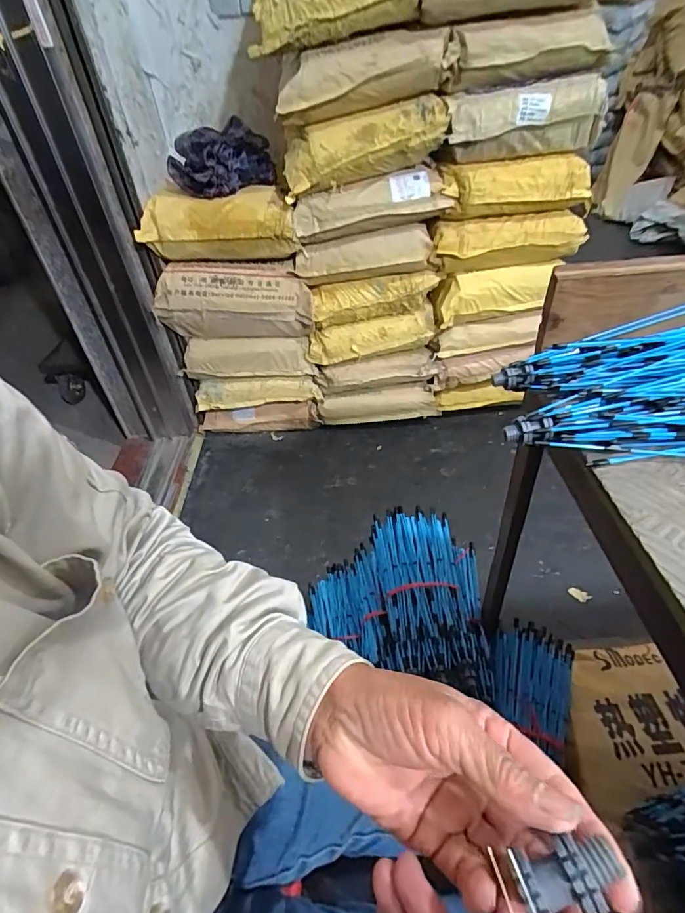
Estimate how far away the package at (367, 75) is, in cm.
108.5
